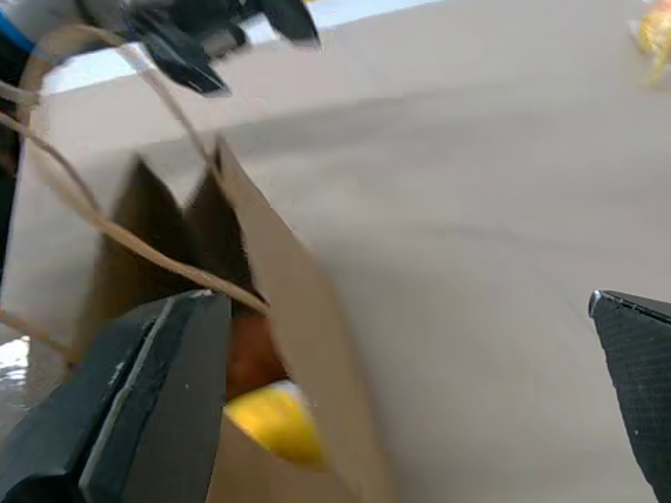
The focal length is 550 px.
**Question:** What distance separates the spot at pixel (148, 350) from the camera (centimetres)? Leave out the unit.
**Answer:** 7.1

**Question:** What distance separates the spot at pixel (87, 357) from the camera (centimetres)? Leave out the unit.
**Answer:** 7.3

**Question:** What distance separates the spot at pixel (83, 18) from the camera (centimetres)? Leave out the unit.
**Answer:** 36.4

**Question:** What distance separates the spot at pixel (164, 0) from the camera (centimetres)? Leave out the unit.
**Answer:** 30.4

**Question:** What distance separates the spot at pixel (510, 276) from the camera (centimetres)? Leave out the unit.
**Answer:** 37.8

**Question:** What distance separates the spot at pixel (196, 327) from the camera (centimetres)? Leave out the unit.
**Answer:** 8.4

